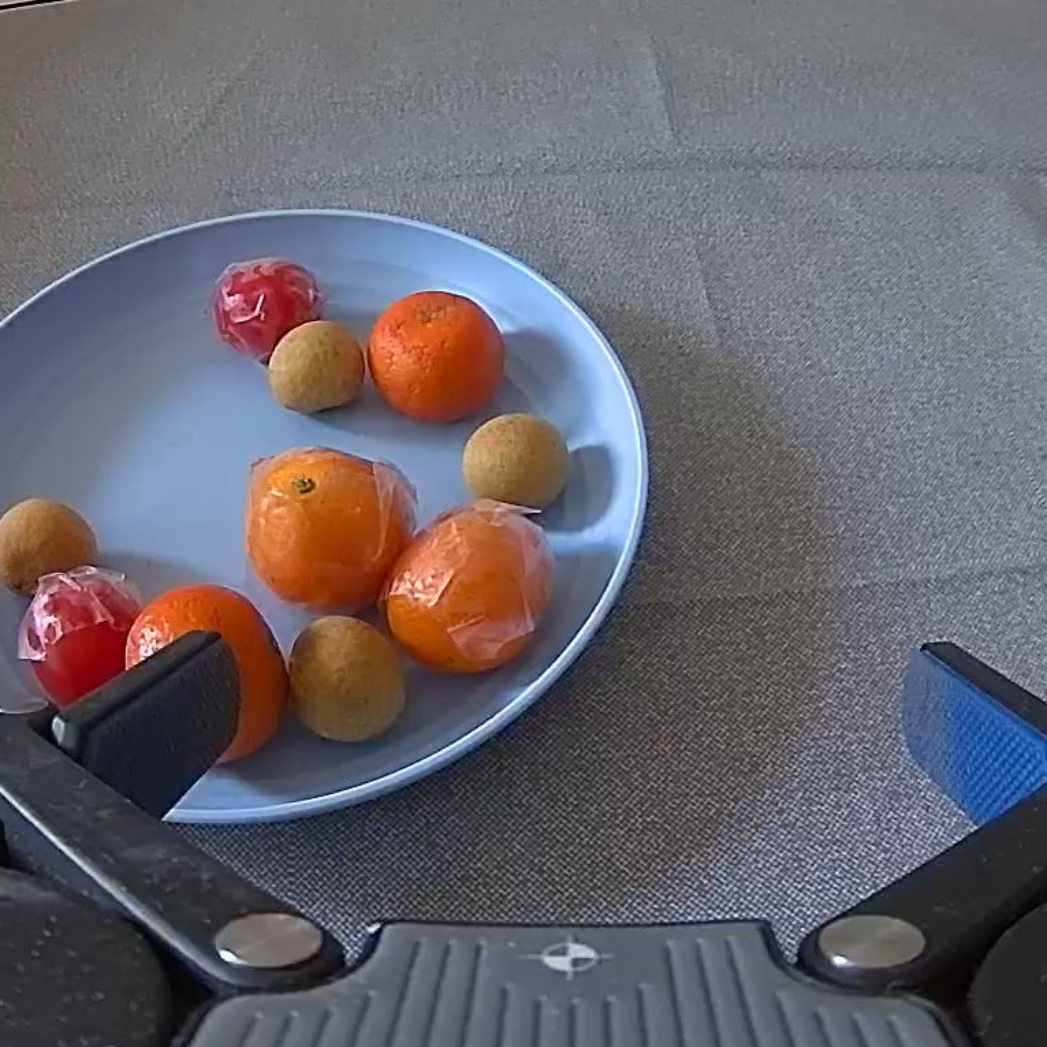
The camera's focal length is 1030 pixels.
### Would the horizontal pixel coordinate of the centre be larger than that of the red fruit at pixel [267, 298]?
yes

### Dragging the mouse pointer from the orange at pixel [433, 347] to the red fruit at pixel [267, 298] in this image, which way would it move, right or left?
left

